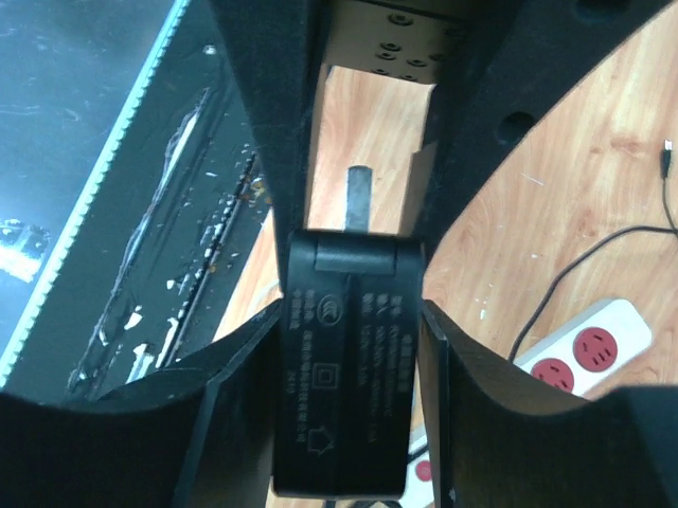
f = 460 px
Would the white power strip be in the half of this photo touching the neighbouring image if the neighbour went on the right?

Yes

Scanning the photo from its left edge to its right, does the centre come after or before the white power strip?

Before

